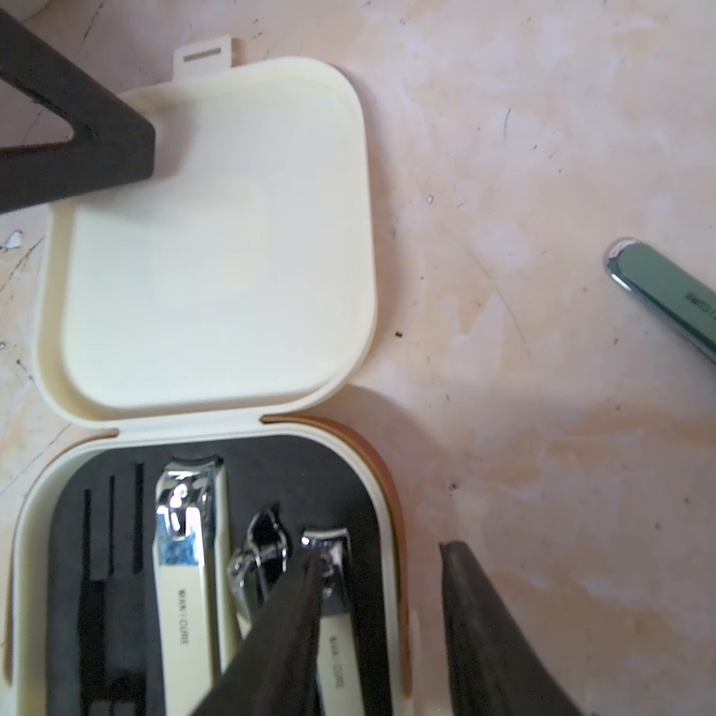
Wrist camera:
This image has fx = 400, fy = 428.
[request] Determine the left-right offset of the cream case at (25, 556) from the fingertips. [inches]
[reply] 4.0 inches to the left.
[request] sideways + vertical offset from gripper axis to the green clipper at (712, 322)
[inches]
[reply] 3.5 inches to the right and 1.9 inches up.
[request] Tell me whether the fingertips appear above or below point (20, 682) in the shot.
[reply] Above.
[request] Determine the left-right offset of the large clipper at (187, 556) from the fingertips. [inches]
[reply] 2.0 inches to the left.
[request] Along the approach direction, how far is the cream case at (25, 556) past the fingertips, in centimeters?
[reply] 1.6 centimeters.
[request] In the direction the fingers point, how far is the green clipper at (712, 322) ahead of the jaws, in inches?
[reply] 1.4 inches.
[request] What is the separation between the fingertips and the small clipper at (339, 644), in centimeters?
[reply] 2.3 centimeters.
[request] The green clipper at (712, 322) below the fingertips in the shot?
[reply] No.
